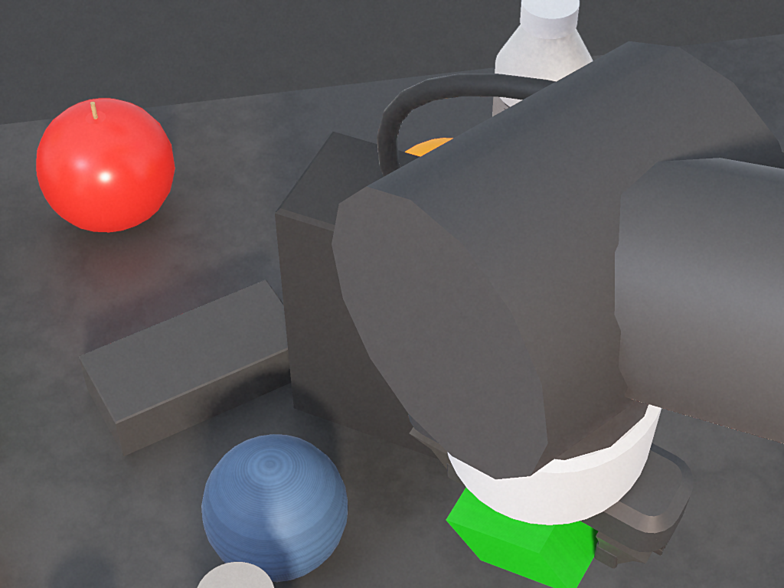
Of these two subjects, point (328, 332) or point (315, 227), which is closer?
point (315, 227)

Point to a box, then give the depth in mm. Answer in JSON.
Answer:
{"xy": [190, 367], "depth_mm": 699}

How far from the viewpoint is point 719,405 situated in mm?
337

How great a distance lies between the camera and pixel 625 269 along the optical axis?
1.109 ft

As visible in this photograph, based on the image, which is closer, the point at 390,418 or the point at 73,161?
the point at 390,418

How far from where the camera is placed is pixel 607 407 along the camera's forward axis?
357mm

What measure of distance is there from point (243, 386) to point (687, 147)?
39.2cm

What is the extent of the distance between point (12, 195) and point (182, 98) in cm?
133.1

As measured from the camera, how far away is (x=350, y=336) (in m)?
0.650

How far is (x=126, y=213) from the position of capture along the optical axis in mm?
770

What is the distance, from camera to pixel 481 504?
564 mm

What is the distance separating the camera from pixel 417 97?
1.816 ft

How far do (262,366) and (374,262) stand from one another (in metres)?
0.342

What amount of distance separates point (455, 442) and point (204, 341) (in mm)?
344

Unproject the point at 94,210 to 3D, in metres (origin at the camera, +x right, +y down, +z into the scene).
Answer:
(-0.164, -0.046, 0.763)

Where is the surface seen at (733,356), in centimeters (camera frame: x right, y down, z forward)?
(8.0, 1.5, 32.4)

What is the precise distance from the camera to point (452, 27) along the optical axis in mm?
2248
